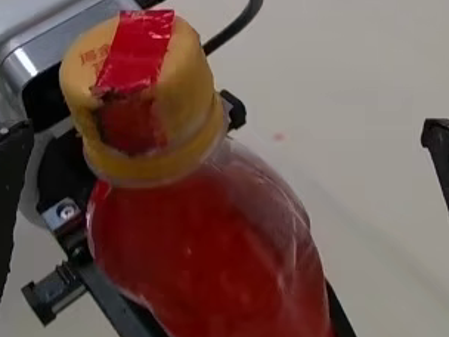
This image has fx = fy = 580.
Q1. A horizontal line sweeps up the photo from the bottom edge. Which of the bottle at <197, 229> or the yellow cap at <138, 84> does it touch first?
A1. The bottle.

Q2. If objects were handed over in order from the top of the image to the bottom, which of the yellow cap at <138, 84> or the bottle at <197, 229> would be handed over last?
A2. The bottle.

